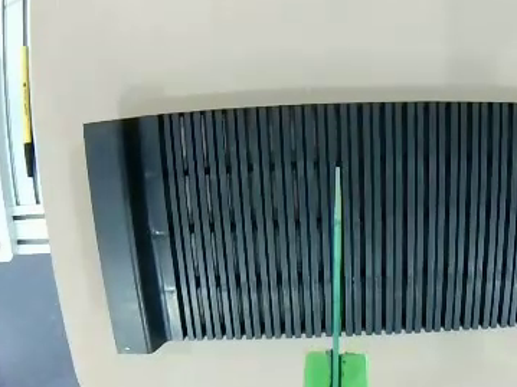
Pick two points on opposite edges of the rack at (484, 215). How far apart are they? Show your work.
Real size ~ 17.7 cm
Opposite edges: (393, 103), (406, 333)
Size in the image = sqrt((406 - 393)**2 + (333 - 103)**2) = 230 px
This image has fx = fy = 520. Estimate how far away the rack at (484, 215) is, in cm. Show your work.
Depth = focal length * real size / size in the image = 520 * 17.7 / 230 = 40.0 cm
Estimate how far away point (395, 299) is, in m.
0.394
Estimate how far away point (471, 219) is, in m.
0.374
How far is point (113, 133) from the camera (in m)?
0.327
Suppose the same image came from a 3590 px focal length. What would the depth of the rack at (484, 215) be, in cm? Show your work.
Depth = focal length * real size / size in the image = 3590 * 17.7 / 230 = 276.3 cm
